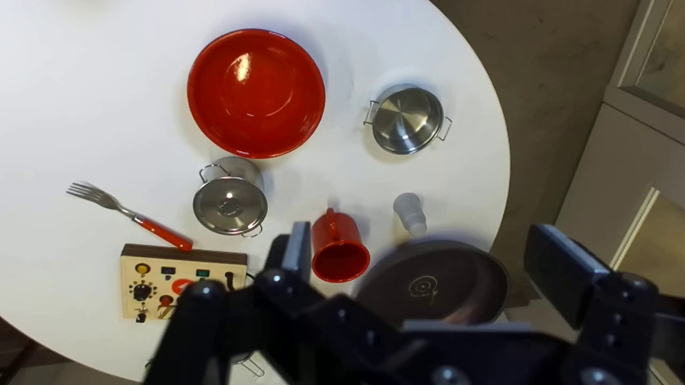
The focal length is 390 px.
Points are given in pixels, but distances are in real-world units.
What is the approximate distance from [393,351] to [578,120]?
1.754 meters

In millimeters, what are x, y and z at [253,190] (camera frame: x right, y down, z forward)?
(-122, -3, 535)

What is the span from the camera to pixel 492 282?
2.445 feet

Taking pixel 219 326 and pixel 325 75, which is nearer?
pixel 219 326

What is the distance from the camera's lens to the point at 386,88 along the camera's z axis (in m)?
0.550

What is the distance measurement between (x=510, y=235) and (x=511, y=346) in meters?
1.924

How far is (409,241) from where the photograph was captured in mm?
725

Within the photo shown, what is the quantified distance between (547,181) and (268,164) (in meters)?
1.489

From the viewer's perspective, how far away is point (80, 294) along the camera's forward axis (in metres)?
0.681

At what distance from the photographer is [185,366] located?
83 mm

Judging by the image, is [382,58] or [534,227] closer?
[534,227]

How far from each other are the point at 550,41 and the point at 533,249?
145.9 centimetres

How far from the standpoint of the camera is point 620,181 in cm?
145.5

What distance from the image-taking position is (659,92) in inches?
55.67

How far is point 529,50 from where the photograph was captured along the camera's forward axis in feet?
4.445

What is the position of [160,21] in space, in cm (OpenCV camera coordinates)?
(-21.3, -20.0, 45.9)

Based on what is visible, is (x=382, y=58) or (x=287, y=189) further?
(x=287, y=189)

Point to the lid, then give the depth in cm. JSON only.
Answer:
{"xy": [230, 205], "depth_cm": 54.1}
